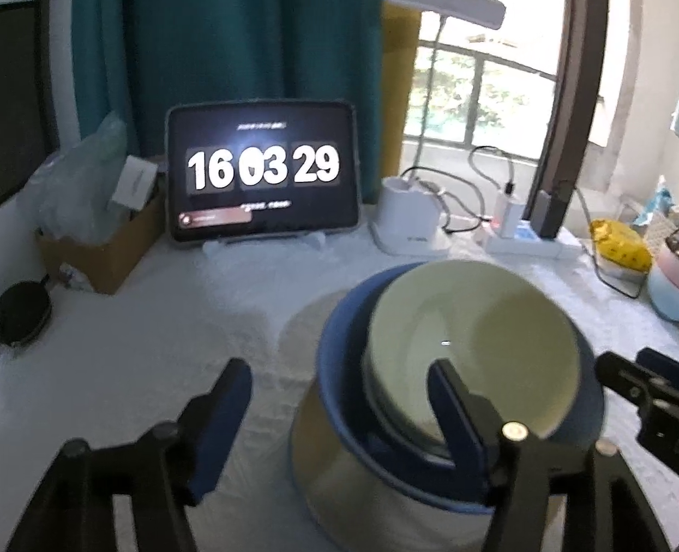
- Estimate the distance from the camera to the surface at (193, 214). Roughly is fine. Tell me briefly.
- 370 mm or so.
- what is distance of the surface at (288, 28) to the camera
Roughly is fine. Answer in a sentence.
- The camera is 347 mm from the surface at (288, 28).
- Verify: the surface at (215, 30) has smaller depth from the camera than the surface at (523, 157). Write 1 for yes and 0 for no.
- 1
- Need depth of the surface at (219, 111) from the camera. Roughly is fine. Tell me briefly.
- 361 mm or so.
- Estimate how far from the lens the surface at (261, 411) is. Roughly is fine. Tell me briefly.
- Maybe 231 mm.
- What's the as-the-crow-flies distance from the surface at (170, 290) to the surface at (215, 30)? Roughly is fine. Answer in a sentence.
- It's about 333 mm.
- Estimate how far from the lens the surface at (170, 290) is. Roughly is fine. Tell me briefly.
- Looks like 325 mm.
